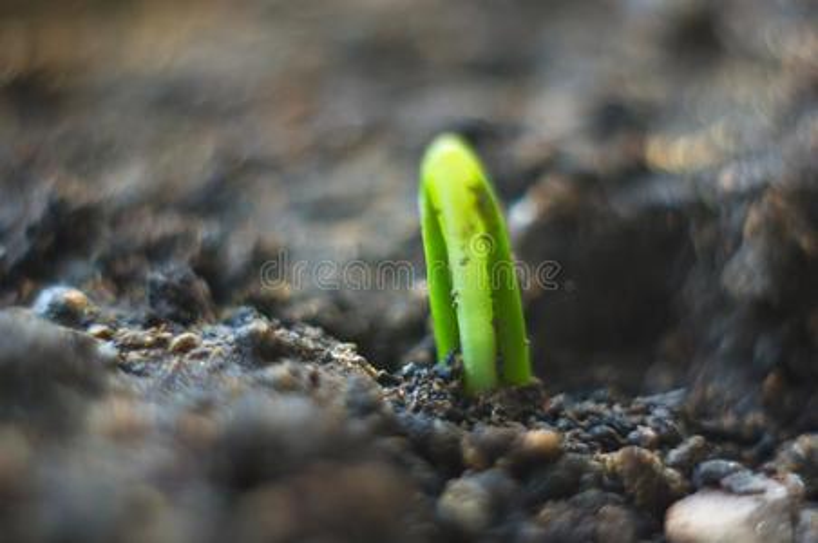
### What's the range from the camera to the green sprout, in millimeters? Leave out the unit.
98

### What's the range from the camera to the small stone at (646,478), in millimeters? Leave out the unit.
93

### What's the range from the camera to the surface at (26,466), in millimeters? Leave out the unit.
75

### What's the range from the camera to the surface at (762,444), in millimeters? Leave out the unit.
104

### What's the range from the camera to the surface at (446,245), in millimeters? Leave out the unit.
101

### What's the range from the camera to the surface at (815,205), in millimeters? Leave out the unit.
113

